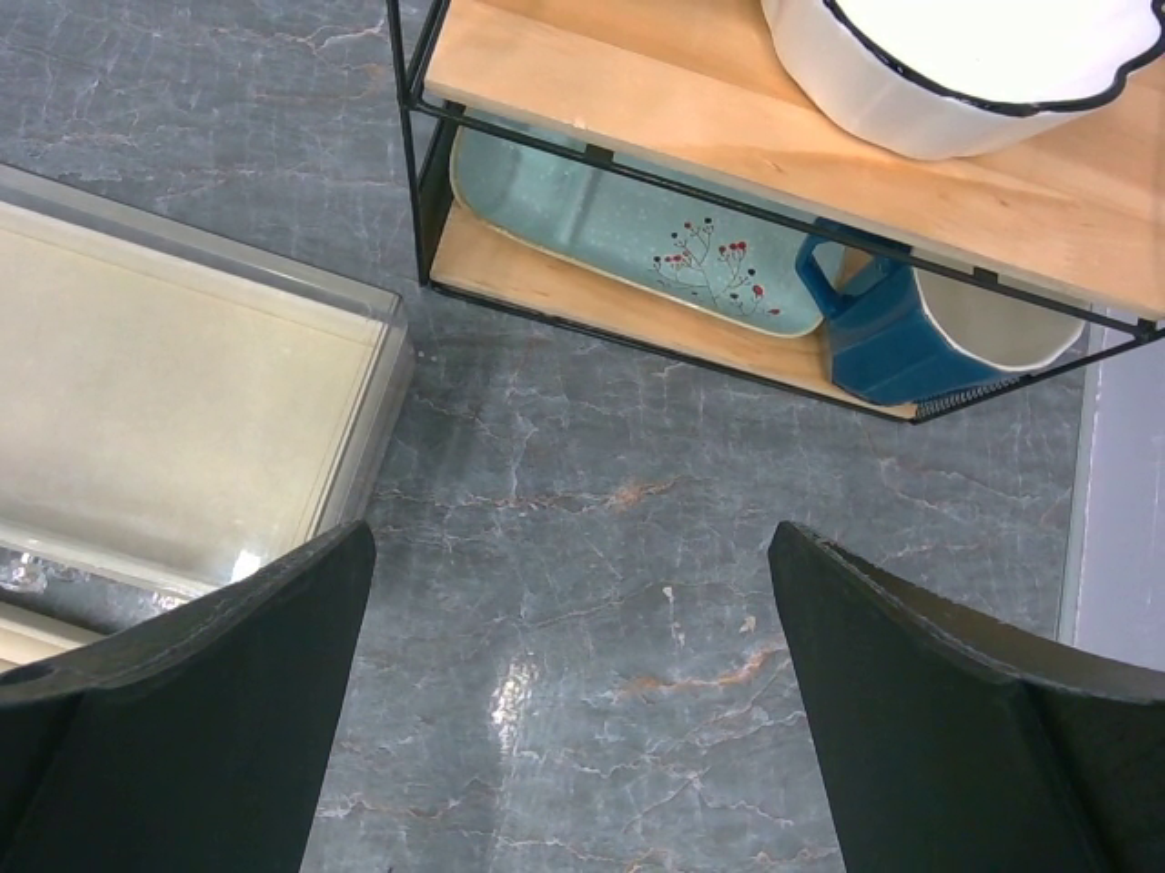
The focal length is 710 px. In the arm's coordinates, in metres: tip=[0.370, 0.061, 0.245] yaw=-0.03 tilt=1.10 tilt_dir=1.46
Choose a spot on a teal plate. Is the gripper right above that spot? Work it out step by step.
Teal plate: at (721, 262)
Spot straight below the gripper: (506, 575)
Offset right in the image ≈ 0.115 m
Offset up in the image ≈ 0.172 m
Image right, in the arm's axes = (cos(yaw), sin(yaw)) = (cos(-0.03), sin(-0.03)) = (1.000, -0.030)
Image up, in the arm's axes = (-sin(yaw), cos(yaw)) = (0.030, 1.000)
Move = offset right · image right + offset up · image up = 0.115 · (1.000, -0.030) + 0.172 · (0.030, 1.000) = (0.120, 0.169) m
Target = tip + move = (0.370, 0.061) + (0.120, 0.169) = (0.490, 0.230) m
Length of the move = √(0.120² + 0.169²) = 0.207 m
Lined up (within 0.02 m)? 0.207 ≥ 0.02, so no
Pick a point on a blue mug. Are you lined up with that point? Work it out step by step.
Blue mug: at (916, 335)
Spot straight below the gripper: (506, 575)
Offset right in the image ≈ 0.166 m
Offset up in the image ≈ 0.097 m
Image right, in the arm's axes = (cos(yaw), sin(yaw)) = (cos(-0.03), sin(-0.03)) = (1.000, -0.030)
Image up, in the arm's axes = (-sin(yaw), cos(yaw)) = (0.030, 1.000)
Move = offset right · image right + offset up · image up = 0.166 · (1.000, -0.030) + 0.097 · (0.030, 1.000) = (0.169, 0.092) m
Target = tip + move = (0.370, 0.061) + (0.169, 0.092) = (0.539, 0.153) m
Length of the move = √(0.169² + 0.092²) = 0.192 m
Lined up (within 0.02 m)? 0.192 ≥ 0.02, so no
